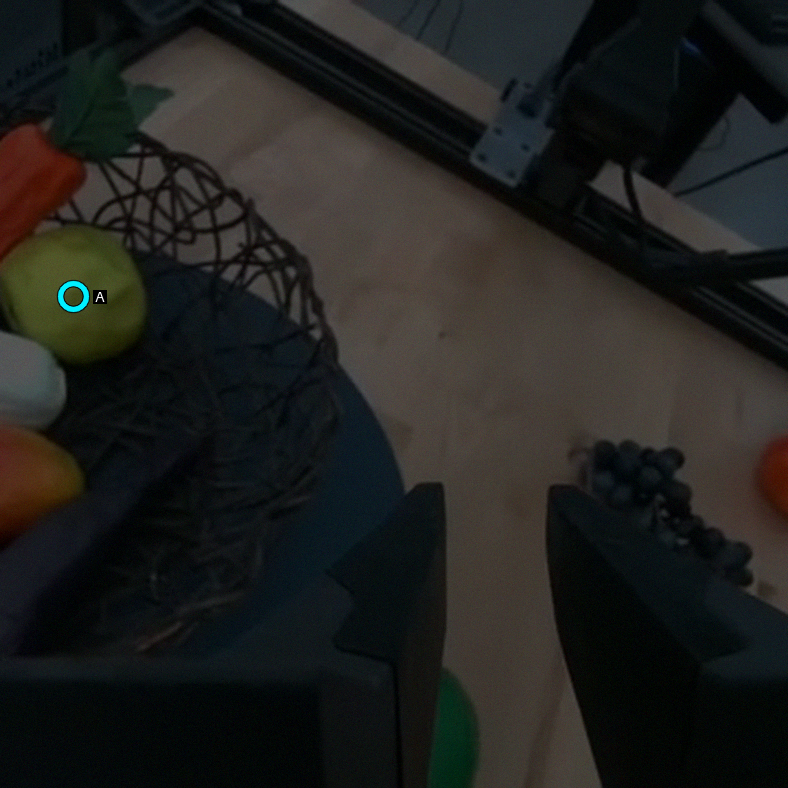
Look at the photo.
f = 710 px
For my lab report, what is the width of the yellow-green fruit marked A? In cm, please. 7.0
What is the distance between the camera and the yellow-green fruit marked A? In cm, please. 36.0
